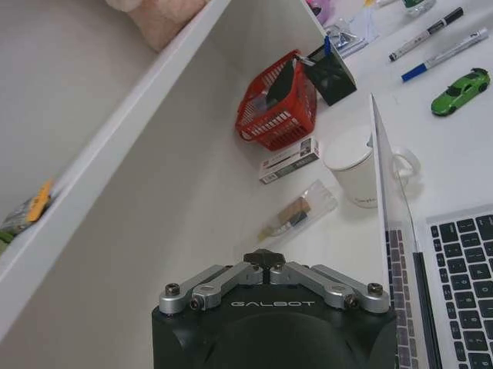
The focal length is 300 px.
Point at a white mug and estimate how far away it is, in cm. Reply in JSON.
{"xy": [348, 157], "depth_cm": 41.7}
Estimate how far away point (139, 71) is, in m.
0.586
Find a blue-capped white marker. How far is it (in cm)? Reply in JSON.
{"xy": [481, 34], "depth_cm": 51.0}
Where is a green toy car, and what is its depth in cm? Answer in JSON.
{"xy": [473, 84], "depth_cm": 44.2}
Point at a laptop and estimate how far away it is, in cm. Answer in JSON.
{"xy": [441, 280], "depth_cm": 32.7}
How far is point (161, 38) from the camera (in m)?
0.548
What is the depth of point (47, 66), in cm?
45.8
